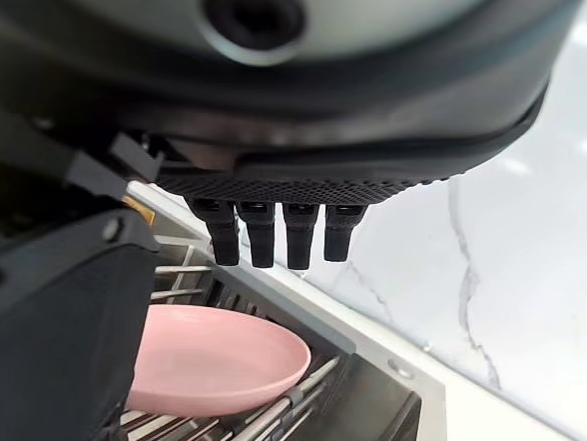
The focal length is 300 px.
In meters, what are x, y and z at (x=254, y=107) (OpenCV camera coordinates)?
(-0.007, -0.019, 0.053)

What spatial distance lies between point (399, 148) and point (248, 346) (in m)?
0.27

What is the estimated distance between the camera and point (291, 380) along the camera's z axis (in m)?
0.21

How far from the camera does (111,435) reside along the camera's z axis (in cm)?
6.8

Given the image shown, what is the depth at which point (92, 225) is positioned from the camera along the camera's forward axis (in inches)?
2.10

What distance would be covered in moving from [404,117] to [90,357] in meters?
0.07

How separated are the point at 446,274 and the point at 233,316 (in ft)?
0.98

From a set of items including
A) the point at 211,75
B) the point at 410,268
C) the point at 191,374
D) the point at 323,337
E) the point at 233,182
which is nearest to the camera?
the point at 211,75

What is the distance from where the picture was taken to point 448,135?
0.06 meters

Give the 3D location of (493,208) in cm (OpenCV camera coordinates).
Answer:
(25.9, -1.5, 38.8)

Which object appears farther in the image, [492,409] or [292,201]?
[492,409]

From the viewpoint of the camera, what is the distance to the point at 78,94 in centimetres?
5.0

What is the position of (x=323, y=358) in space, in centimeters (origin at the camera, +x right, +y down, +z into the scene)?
(3.3, 14.7, 31.4)

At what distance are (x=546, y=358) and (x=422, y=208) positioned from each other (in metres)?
0.24

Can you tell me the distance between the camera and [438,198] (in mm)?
422

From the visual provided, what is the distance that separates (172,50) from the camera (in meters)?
0.05

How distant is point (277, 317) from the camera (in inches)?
13.73

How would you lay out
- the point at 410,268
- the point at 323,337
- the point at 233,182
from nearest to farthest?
the point at 233,182 → the point at 323,337 → the point at 410,268

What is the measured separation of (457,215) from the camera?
0.41 metres

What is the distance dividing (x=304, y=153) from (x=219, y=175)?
0.02m

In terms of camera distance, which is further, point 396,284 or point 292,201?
point 396,284

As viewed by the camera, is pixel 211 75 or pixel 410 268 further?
pixel 410 268

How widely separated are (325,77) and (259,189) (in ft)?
0.14
